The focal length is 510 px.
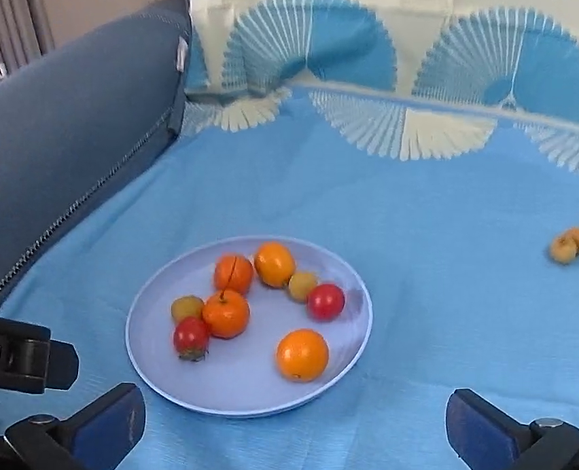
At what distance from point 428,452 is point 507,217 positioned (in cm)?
27.9

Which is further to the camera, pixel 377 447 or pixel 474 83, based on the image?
pixel 474 83

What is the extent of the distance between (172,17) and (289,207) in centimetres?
41.9

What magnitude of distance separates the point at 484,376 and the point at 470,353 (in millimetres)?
24

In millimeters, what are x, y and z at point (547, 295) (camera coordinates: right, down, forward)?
(221, 49, 396)

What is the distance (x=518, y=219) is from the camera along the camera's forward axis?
482 millimetres

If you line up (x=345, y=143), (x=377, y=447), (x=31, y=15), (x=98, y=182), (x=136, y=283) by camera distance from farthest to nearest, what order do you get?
(x=31, y=15) > (x=345, y=143) > (x=98, y=182) > (x=136, y=283) > (x=377, y=447)

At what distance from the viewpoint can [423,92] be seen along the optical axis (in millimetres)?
665

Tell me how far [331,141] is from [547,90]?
310mm

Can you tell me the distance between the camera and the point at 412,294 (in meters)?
0.415

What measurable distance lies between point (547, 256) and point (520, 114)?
0.921 ft

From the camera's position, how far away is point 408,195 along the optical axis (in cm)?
52.8

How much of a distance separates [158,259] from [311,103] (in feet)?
1.063

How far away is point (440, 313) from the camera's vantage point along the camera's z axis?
39.4cm

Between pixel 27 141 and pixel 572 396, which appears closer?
pixel 572 396

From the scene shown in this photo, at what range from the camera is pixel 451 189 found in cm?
53.0

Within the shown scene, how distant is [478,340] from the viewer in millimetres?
366

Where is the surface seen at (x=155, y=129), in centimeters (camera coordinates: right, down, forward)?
(-17.8, -14.2, 65.5)

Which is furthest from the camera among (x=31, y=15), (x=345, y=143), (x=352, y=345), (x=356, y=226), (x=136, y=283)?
(x=31, y=15)

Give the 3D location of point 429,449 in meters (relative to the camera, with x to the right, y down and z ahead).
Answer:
(0.090, 0.137, 0.297)

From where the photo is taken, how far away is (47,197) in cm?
47.0

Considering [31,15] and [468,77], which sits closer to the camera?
[468,77]

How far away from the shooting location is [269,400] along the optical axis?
0.335 m
